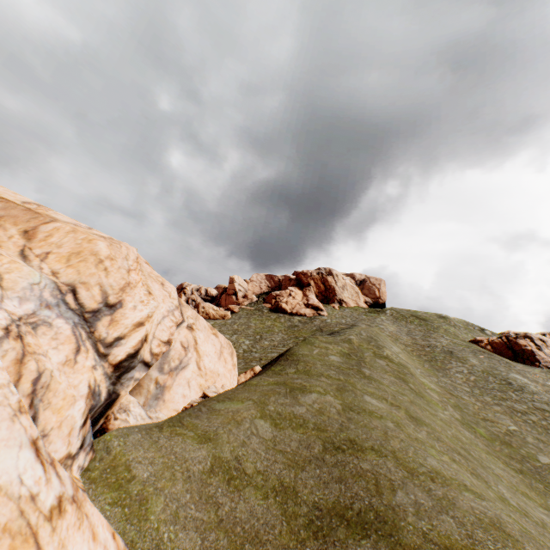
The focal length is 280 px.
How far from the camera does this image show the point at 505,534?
23.9ft

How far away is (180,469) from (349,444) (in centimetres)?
645

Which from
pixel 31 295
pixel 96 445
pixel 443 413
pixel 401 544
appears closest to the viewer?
pixel 401 544

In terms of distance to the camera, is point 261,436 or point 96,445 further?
point 261,436

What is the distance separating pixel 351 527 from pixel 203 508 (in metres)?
4.23

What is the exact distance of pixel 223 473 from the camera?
9.24m

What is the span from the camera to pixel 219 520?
7.85 m

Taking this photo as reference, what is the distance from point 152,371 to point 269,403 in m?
6.01

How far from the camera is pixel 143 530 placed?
23.1 feet

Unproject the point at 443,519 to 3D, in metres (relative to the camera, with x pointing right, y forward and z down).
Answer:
(4.68, 7.65, 6.80)

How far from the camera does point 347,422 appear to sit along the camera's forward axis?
12820 mm

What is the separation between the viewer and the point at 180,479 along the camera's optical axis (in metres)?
8.63

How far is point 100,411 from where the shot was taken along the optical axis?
9.02 m

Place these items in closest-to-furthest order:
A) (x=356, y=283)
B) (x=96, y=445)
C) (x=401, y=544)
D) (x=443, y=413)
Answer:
(x=401, y=544) < (x=96, y=445) < (x=443, y=413) < (x=356, y=283)

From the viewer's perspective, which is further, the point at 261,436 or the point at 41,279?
the point at 261,436

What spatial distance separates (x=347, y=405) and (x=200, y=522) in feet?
29.4

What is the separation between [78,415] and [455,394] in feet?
93.7

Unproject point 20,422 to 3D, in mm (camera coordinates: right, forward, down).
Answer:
(-4781, 5160, 2766)

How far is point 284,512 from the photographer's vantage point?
815 cm

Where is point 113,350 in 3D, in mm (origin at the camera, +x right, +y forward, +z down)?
(-5818, 9930, 2715)

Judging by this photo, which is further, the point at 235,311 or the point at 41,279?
the point at 235,311

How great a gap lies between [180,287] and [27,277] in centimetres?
7014

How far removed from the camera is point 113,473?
26.7ft
